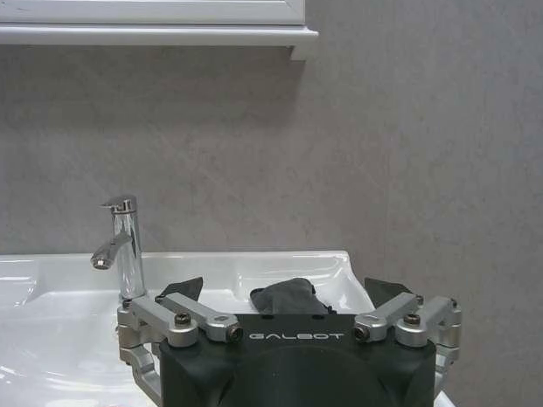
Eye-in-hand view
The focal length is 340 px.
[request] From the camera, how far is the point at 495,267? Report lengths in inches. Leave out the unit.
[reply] 26.4
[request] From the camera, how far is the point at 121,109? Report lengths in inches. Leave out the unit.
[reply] 23.2
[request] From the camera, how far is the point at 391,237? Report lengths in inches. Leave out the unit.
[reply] 25.6
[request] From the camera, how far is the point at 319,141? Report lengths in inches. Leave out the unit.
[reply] 24.0
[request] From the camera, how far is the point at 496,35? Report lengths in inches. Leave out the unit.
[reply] 23.0
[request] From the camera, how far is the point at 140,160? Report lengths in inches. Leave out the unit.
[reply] 23.9
